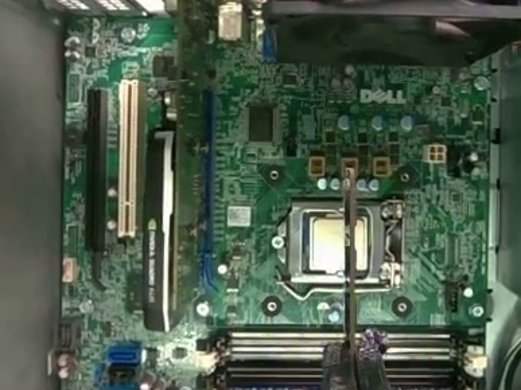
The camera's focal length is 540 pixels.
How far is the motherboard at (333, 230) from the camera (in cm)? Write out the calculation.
True span ≈ 24.2 cm
Opposite edges: (65, 227), (486, 232)
Span in pixels = √((486 - 65)² + (232 - 227)²) = 421 px
Distance from the camera = focal length × true span / span in pixels = 540 × 24.2 / 421 = 31.0 cm
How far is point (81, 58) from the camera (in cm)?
30.4
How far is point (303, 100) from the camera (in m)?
0.31
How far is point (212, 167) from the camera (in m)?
0.29
